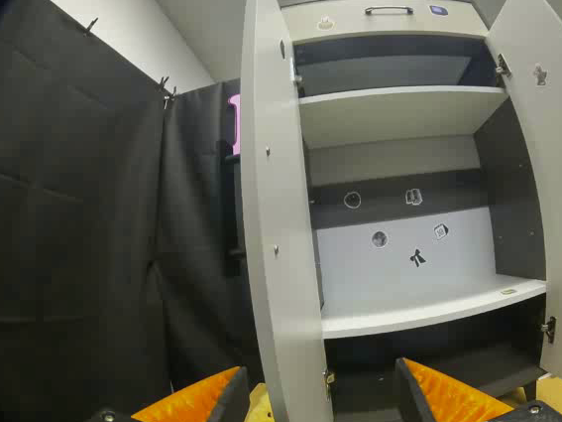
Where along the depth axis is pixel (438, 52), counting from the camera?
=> 56.6 centimeters
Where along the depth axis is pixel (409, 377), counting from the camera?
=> 11.6 centimeters
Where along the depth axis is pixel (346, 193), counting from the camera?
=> 73.6 centimeters
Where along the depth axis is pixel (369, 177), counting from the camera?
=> 73.1 centimeters
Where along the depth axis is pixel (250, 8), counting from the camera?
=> 29.9 centimeters
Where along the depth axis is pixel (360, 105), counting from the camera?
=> 55.7 centimeters
